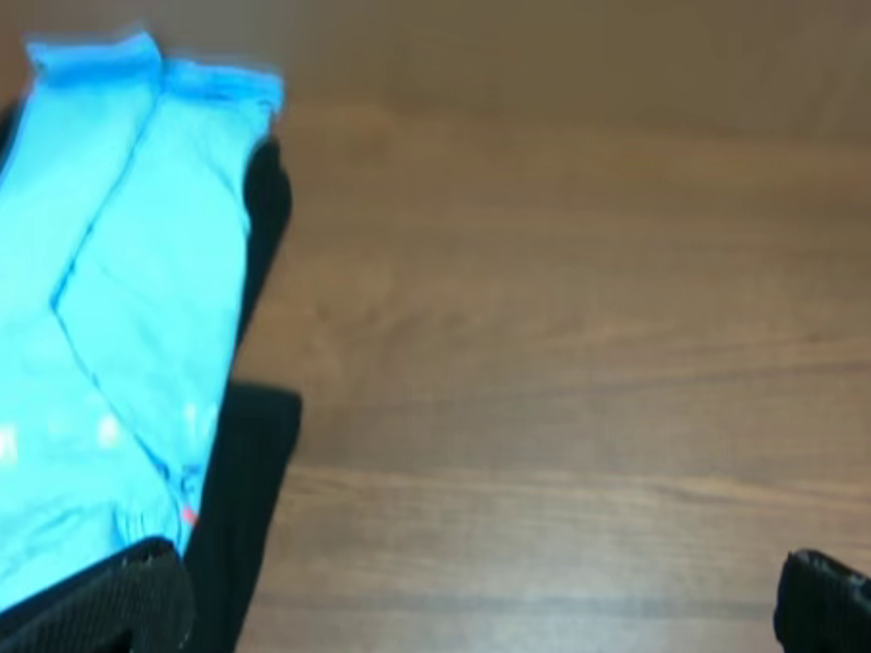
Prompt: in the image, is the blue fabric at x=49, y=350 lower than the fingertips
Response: no

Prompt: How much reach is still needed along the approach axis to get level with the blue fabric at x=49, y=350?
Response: 261 mm

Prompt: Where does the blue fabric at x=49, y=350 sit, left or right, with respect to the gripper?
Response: left

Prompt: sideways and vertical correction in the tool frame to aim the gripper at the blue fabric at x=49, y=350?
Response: 258 mm left, 92 mm down

